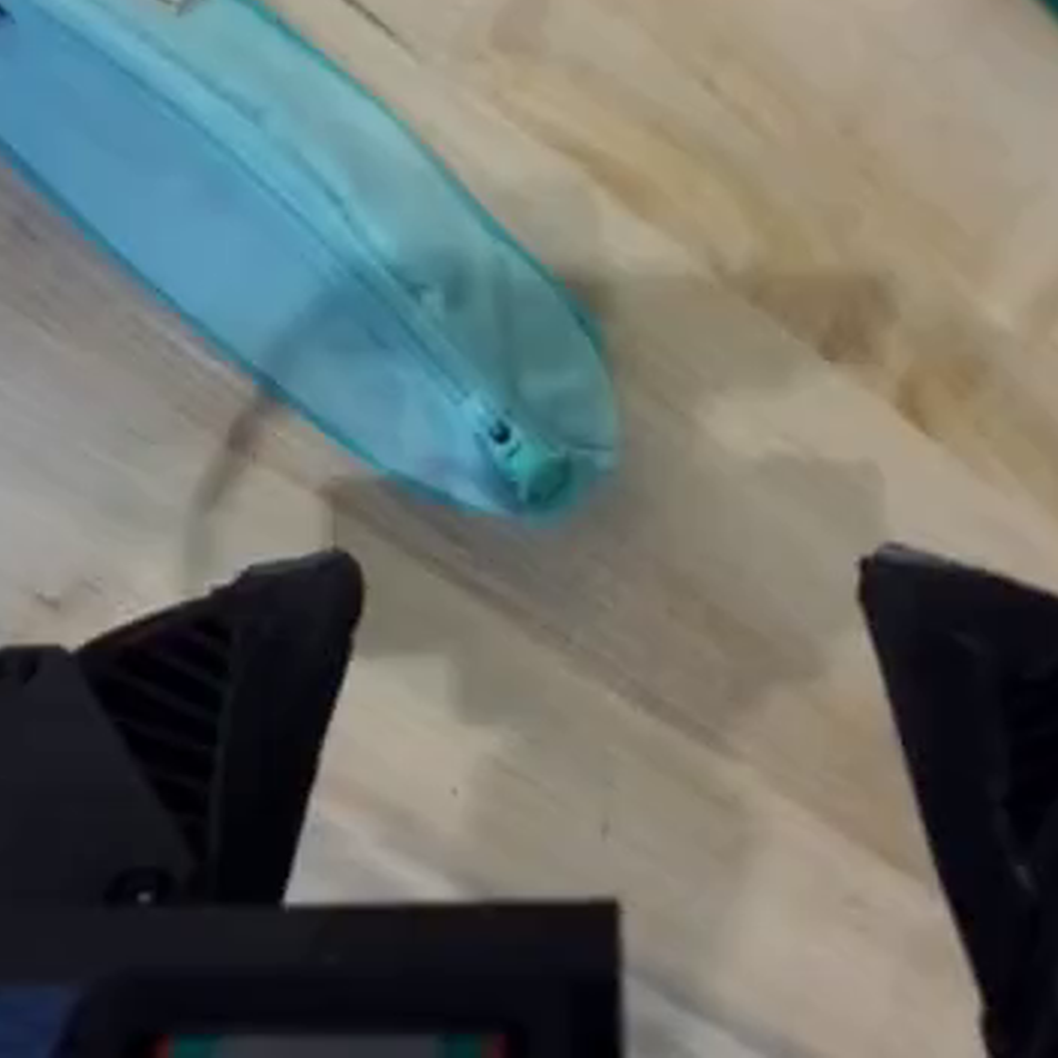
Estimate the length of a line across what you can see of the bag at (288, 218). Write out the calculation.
Actual size ≈ 8.2 cm
Endpoints: (195, 323), (387, 108)
Size in pixels = √((387 − 195)² + (323 − 108)²) = 288 px
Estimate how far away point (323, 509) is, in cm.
36.1
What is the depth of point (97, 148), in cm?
28.7
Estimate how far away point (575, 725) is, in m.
0.388
